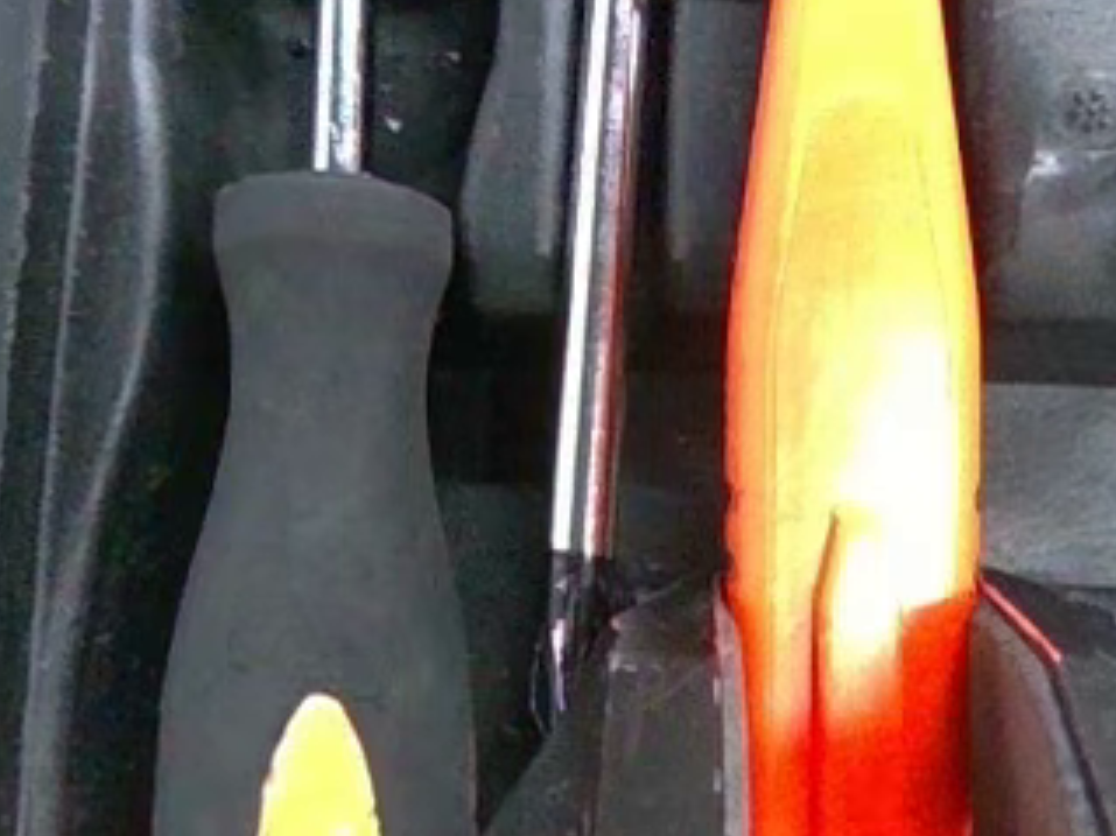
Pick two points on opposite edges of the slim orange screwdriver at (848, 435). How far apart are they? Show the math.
Physical span ≈ 1.6 cm
Opposite edges: (729, 435), (977, 435)
Span in pixels = 977 - 729 = 248 px
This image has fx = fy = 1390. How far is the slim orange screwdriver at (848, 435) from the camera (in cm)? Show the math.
Depth = focal length · physical span / span in pixels = 1390 · 1.6 / 248 = 9.0 cm
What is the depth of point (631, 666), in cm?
8.4
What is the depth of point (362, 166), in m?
0.109
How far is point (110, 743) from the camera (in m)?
0.106
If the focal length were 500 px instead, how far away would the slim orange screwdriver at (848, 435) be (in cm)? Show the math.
Depth = focal length · physical span / span in pixels = 500 · 1.6 / 248 = 3.2 cm
